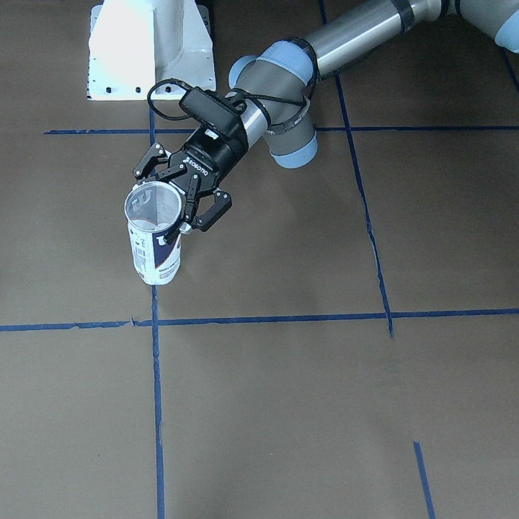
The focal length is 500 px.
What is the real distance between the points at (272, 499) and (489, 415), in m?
0.38
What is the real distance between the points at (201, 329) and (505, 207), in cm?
64.8
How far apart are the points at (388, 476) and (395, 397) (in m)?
0.12
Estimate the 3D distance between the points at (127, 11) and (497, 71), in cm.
82.5
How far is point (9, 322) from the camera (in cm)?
82.6
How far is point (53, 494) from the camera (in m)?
0.72
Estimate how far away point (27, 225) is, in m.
0.90
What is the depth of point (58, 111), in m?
1.01
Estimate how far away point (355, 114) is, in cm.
103.7
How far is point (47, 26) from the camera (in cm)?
109.5
